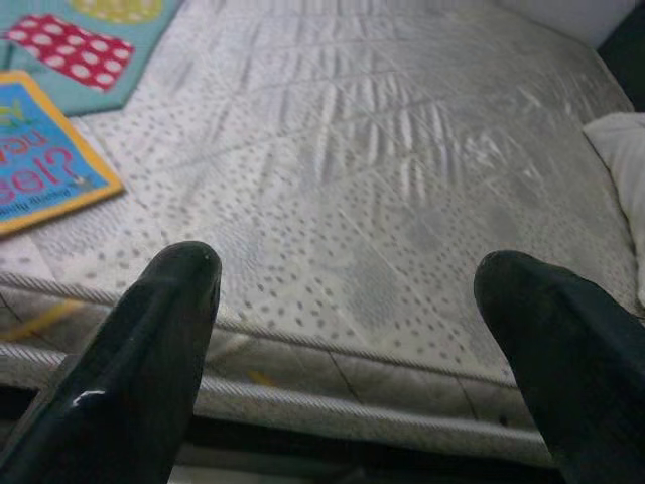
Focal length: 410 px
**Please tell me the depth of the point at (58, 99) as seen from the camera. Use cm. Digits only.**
44.3

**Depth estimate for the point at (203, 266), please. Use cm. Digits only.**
9.0

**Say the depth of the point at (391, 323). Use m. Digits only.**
0.433

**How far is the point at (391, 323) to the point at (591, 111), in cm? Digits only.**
101.5

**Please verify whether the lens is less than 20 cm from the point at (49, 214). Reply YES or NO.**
NO.

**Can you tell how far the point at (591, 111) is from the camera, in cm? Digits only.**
109.0

